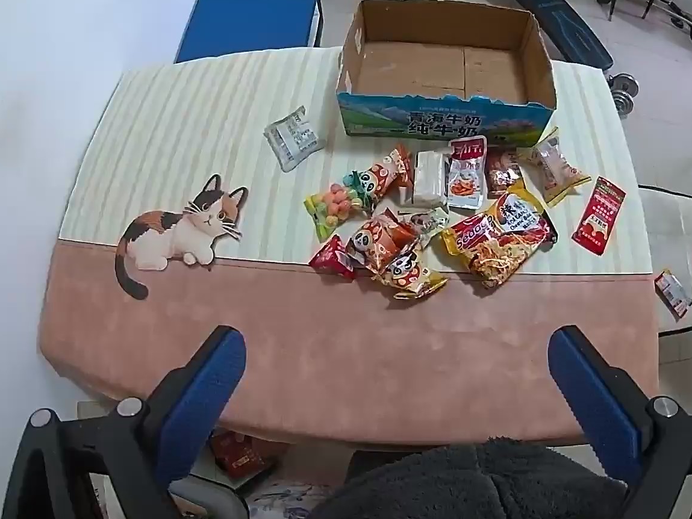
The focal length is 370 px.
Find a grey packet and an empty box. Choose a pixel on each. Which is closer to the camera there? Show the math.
Grey packet: pixel (294, 138), depth ~ 59.4 cm
Empty box: pixel (446, 111), depth ~ 53.4 cm
Depths: 53.4 < 59.4
Closer: empty box
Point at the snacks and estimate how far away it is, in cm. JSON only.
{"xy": [428, 221], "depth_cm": 52.1}
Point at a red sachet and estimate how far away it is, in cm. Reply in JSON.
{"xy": [599, 216], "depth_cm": 54.8}
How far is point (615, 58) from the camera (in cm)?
166.4
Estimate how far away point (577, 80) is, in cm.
67.0
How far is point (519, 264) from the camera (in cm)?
49.6
